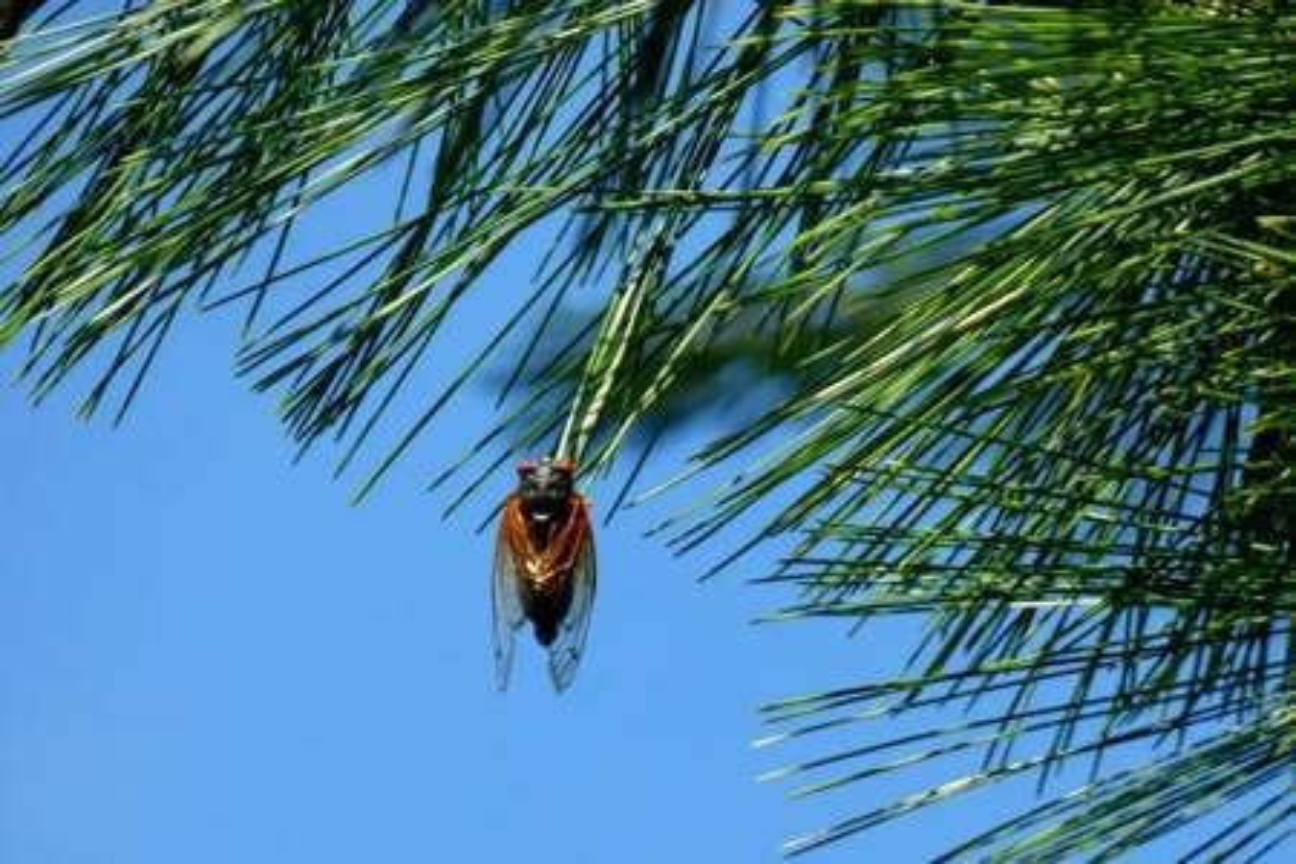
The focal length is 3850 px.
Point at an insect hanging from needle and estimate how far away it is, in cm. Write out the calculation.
Location: (545, 568)
Opposite edges: (548, 459), (554, 686)
Span in pixels = √((554 - 548)² + (686 - 459)²) = 227 px
True span ≈ 3.7 cm
Distance from the camera = focal length × true span / span in pixels = 3850 × 3.7 / 227 = 62.8 cm
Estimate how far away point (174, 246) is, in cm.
66.3
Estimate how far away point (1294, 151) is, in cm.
56.7
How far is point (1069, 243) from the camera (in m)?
0.579
